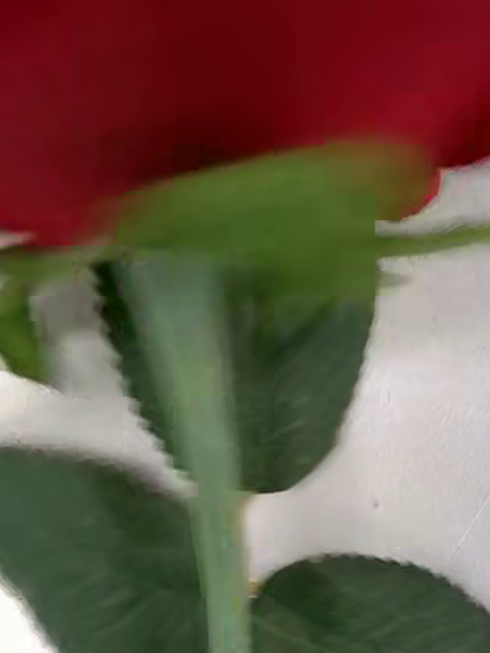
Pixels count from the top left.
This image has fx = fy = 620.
Point (x=345, y=368) sits 9.8 centimeters from the camera.
The direct distance between point (x=252, y=468) and point (x=301, y=557) works out to 2.0 centimeters.
The z-distance from the camera to point (x=308, y=441) is 9.9 centimeters.
Looking through the camera, point (x=301, y=557) is about 10.3 centimeters away.
The distance between the lens and point (x=252, y=468) is 9.7 centimeters.
The estimated depth of point (x=251, y=367) from the camera is 9.4 centimeters.
Seen from the camera, point (x=33, y=392) lies at a depth of 10.1 centimeters.
The depth of point (x=229, y=609) is 9.4 centimeters.
